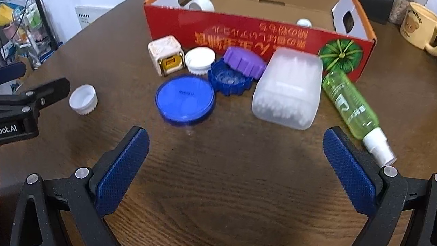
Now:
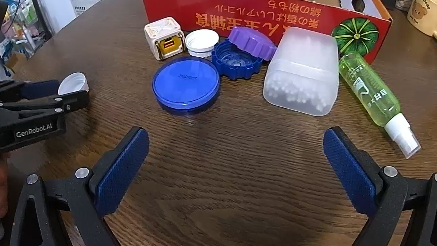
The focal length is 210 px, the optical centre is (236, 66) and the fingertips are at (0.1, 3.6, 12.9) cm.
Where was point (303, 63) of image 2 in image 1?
[288, 83]
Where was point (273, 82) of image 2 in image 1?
[260, 100]
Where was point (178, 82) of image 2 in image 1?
[178, 97]
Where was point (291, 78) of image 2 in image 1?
[276, 97]
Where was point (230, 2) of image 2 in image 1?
[225, 24]
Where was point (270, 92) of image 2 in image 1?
[258, 108]
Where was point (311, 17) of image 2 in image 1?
[298, 39]
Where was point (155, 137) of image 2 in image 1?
[158, 145]
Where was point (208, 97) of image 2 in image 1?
[204, 111]
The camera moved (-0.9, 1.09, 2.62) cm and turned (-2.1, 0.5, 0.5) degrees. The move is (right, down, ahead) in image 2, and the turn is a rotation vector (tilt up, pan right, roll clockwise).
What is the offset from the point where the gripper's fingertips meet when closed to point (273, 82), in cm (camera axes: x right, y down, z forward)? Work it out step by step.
In image 1: (260, 100)
Lens distortion: small
With the camera's turn undone = (260, 100) rotated by (2.1, -0.5, -0.5) degrees = (258, 92)
Disparity in x = 258 - 273 = -15 px
Pixels from centre = 258 - 236 = 22 px
Depth = (focal length * move right - pixels from centre * move ahead) / disparity = (210 * (-0.9) - 22 * 2.62) / (-15) = (-189 - 57.64) / (-15) = -246.64 / (-15) = 16.4 cm
Right of the camera = (x - centre x) * depth / focal length = (273 - 236) * 16.4 / 210 = 2.9 cm
Down from the camera = (y - centre y) * depth / focal length = (82 - 66) * 16.4 / 210 = 1.2 cm
From the fingertips = (right, down, depth) - fingertips = (2.9, 1.2, 16.4) - (0.1, 3.6, 12.9) = (2.8, -2.4, 3.5) cm
Between the fingers? no
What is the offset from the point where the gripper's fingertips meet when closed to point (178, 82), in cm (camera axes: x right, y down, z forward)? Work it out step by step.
In image 1: (178, 97)
Lens distortion: small
With the camera's turn undone = (178, 97) rotated by (2.1, -0.5, -0.5) degrees = (177, 90)
Disparity in y = 90 - 82 = 8 px, too small to triangulate
Estimated depth ≈ 19.2 cm
Right of the camera ≈ -5.5 cm
Down from the camera ≈ 1.5 cm
From the fingertips = (right, down, depth) - fingertips = (-5.5, 1.5, 19.2) - (0.1, 3.6, 12.9) = (-5.6, -2.1, 6.3) cm
Between the fingers? no
